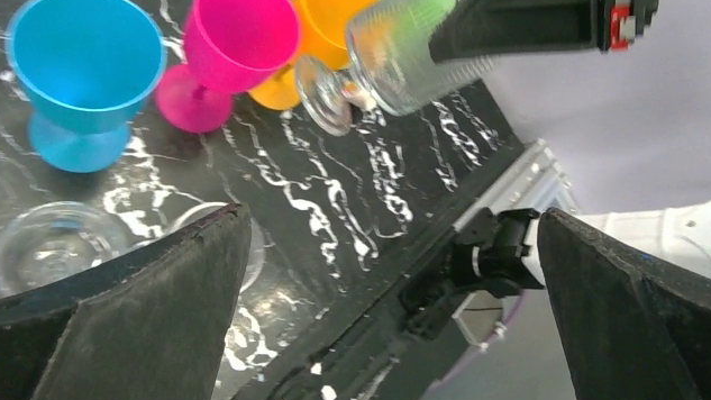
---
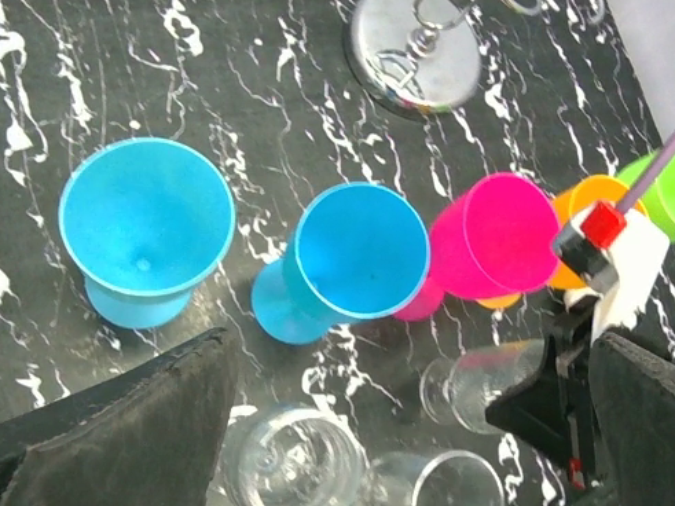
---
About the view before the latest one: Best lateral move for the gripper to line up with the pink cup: left.
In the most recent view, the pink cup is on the right.
